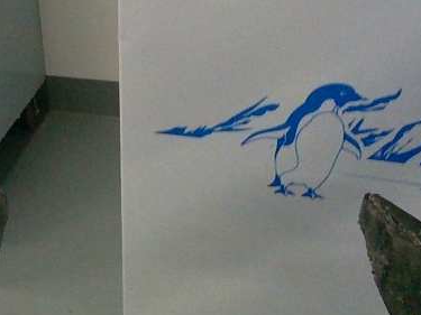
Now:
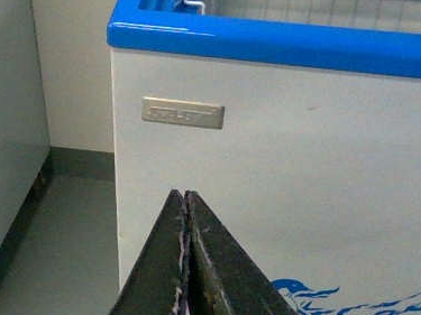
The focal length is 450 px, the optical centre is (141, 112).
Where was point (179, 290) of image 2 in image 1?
on the gripper
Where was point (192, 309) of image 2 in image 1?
on the gripper
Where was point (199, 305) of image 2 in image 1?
on the gripper
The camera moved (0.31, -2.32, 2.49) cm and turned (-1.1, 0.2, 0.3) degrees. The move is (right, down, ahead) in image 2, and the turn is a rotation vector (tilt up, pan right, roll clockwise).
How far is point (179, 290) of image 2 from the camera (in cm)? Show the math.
Match in image 1: it moves with the camera, so can't triangulate
Estimated depth ≈ 6.9 cm
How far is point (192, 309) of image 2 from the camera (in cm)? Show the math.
Match in image 1: it moves with the camera, so can't triangulate
Estimated depth ≈ 8.6 cm
